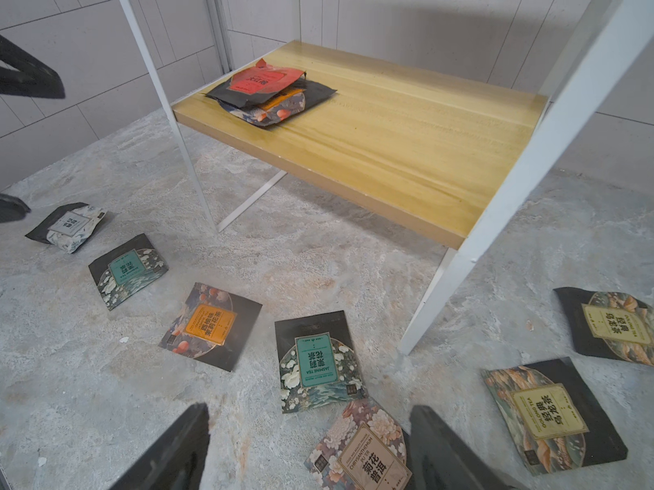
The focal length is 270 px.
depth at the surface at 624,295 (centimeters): 32.9
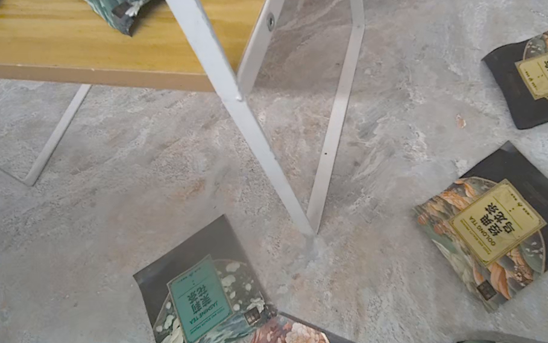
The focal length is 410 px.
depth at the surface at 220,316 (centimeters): 29.2
